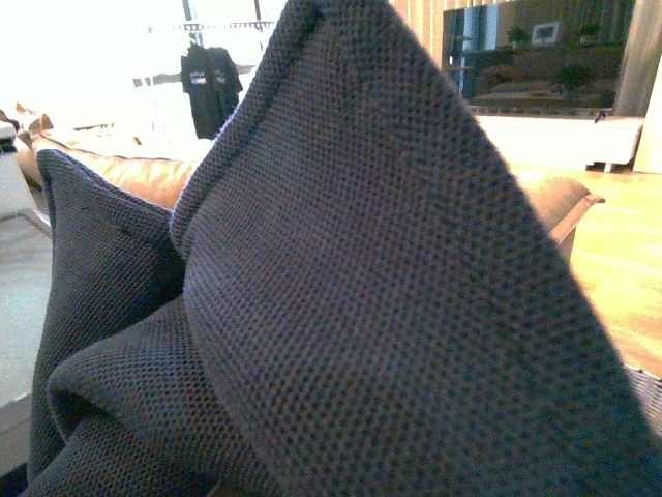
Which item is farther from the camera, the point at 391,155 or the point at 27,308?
the point at 27,308

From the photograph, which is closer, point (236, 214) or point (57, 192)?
point (236, 214)

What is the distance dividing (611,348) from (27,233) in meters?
0.61

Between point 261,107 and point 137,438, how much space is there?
0.183 ft

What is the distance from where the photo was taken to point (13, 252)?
0.46 meters

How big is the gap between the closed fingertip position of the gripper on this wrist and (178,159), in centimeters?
61.5

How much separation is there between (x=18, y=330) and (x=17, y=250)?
19.7cm

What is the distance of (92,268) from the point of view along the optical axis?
82mm

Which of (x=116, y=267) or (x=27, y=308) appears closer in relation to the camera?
(x=116, y=267)

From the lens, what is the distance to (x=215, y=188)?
0.07m

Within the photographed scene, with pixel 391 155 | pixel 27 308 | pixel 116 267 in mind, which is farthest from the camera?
pixel 27 308

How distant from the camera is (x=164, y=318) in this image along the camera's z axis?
0.233 feet

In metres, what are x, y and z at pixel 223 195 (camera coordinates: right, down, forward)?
(-0.018, -0.010, 0.068)

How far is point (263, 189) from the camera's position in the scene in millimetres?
64

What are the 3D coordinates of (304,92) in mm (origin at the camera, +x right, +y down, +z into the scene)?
(-4, -24, 61)

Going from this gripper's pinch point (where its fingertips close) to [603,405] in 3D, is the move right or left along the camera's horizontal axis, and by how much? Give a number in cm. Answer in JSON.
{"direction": "right", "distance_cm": 2.2}

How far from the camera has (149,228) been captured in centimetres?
8.0

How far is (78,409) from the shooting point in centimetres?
7.1

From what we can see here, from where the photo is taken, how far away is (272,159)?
64mm

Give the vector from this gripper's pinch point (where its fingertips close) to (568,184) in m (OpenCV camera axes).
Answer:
(0.548, -0.182, 0.861)

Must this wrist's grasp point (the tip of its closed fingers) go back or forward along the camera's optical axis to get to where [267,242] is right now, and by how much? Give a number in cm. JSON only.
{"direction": "back", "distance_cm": 3.9}

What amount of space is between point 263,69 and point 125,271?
47 millimetres

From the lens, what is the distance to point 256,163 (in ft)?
0.21

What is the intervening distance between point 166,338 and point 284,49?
0.05 meters

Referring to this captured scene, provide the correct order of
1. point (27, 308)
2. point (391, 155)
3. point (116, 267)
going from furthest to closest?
point (27, 308) → point (116, 267) → point (391, 155)

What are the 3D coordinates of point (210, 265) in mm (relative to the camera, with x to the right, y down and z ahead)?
(-19, 2, 64)
